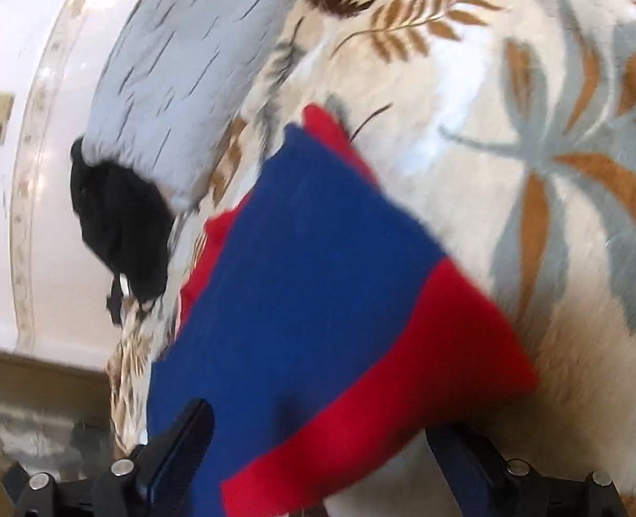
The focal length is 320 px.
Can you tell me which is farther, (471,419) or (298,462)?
(298,462)

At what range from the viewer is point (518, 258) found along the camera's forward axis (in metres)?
0.097

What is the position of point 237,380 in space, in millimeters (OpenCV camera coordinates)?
(-55, 80, 200)

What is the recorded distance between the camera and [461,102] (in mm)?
137

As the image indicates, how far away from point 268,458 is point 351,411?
0.066 m

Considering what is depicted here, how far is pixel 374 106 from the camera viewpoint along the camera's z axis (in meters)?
0.201

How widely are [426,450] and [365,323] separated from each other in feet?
0.188

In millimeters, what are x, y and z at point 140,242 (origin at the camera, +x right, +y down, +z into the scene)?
(-372, -46, 610)

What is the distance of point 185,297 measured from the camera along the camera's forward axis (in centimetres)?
37.4

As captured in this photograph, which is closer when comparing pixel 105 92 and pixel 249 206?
pixel 249 206

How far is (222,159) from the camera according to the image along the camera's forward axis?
44.1 cm

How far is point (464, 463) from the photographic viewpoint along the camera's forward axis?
0.069 m

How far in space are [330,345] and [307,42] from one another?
1.185 feet

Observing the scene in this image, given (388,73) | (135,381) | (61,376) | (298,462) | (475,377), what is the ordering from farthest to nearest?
(61,376) → (135,381) → (388,73) → (298,462) → (475,377)

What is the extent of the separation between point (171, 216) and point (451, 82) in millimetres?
637

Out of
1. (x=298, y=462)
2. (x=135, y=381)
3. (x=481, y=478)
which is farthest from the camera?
(x=135, y=381)

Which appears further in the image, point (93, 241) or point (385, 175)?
point (93, 241)

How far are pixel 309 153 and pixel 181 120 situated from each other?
323mm

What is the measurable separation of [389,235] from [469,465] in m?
0.093

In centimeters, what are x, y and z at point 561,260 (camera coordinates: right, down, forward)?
(7.8, -0.3, 8.3)

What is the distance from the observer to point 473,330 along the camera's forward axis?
88mm

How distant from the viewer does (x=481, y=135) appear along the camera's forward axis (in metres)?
0.123

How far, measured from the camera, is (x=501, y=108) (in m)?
0.116
